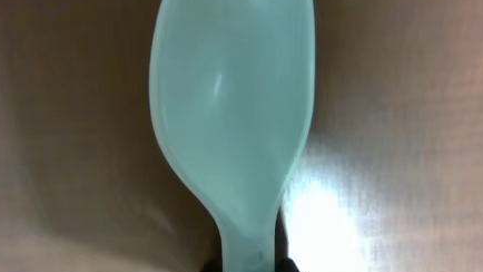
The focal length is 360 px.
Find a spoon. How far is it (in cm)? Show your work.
Pixel: (233, 57)
Endpoints: (160, 147), (303, 147)
Apparent size = 303 - 160 = 143 px
Actual size ≈ 3.1 cm
Depth = focal length · actual size / apparent size = 360 · 3.1 / 143 = 7.8 cm
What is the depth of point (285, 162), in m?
0.081
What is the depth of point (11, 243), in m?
0.091
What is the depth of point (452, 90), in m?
0.083
